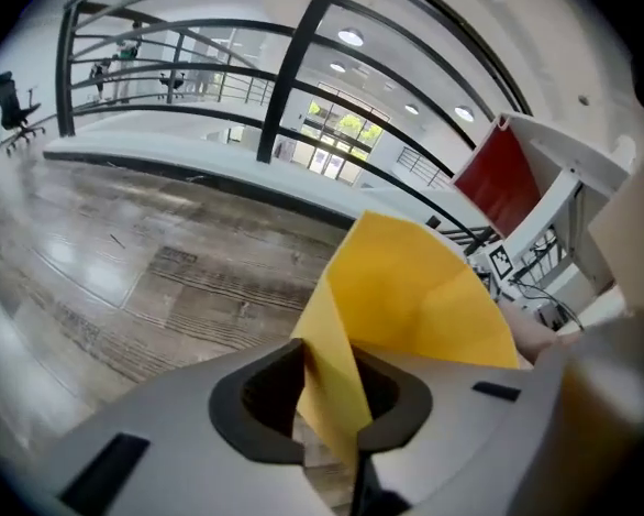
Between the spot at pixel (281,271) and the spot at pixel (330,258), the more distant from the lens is the spot at pixel (330,258).
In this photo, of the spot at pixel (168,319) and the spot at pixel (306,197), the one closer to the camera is the spot at pixel (168,319).
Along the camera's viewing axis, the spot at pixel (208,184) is 51.0 cm out.
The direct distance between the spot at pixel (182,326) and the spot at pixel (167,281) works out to 11.1 cm.
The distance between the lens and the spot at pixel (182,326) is 24.1 cm.
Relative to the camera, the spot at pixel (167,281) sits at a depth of 27.4 cm.
